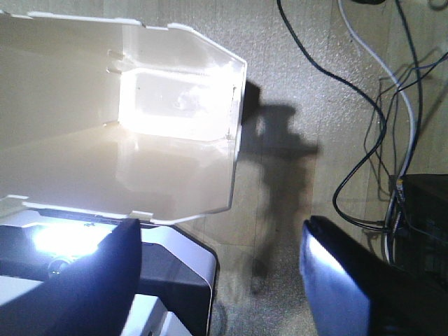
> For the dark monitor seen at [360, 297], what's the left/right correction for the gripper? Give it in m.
right by 0.028 metres
